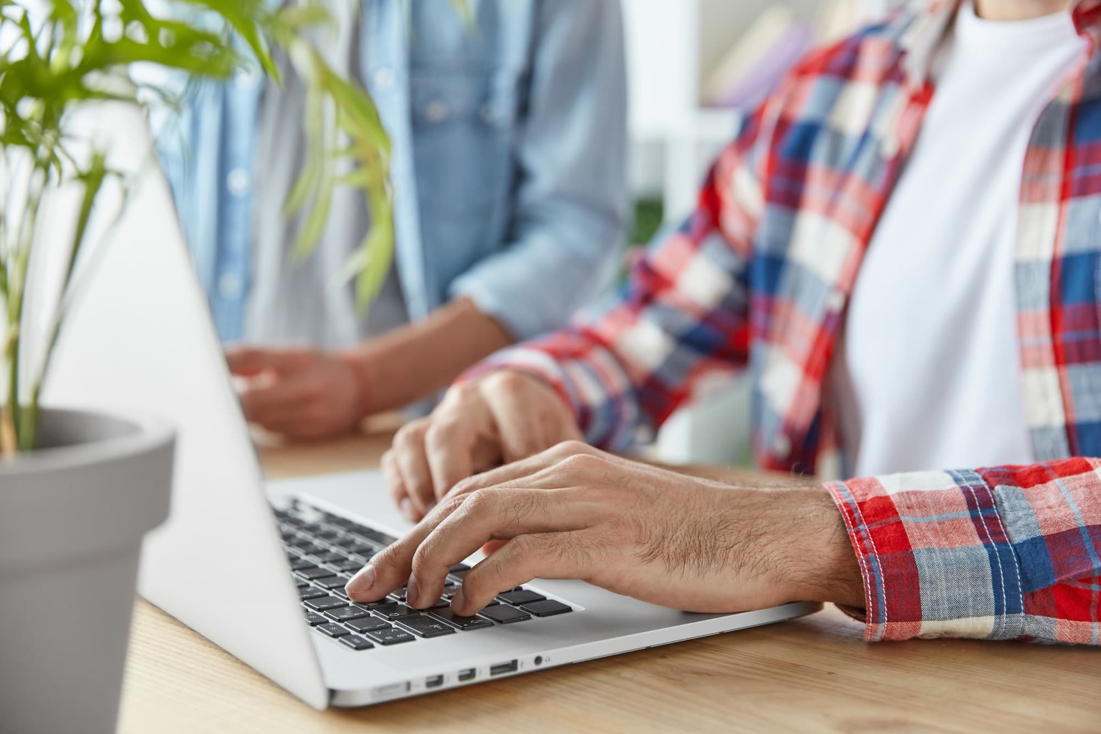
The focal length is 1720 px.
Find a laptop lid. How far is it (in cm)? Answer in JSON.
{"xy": [192, 391], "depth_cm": 66.1}
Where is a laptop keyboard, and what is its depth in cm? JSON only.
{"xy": [390, 615], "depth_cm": 76.0}
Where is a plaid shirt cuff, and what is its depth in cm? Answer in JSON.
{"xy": [932, 555], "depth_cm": 79.8}
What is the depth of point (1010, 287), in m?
1.143
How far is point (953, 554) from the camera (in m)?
0.799
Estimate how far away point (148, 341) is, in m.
0.683
